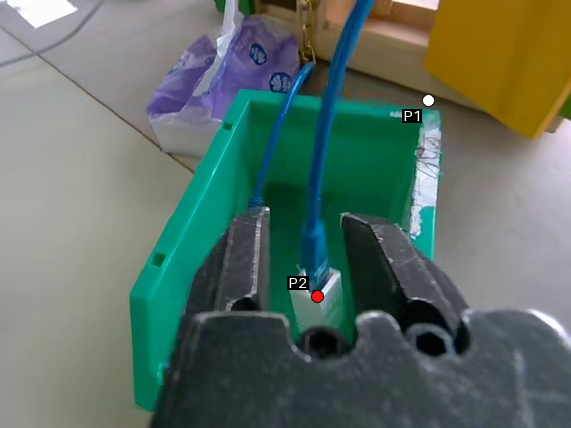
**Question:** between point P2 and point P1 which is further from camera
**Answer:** Point P1, it's more distant.

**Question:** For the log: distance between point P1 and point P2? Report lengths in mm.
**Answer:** Best guess: 223 millimeters.

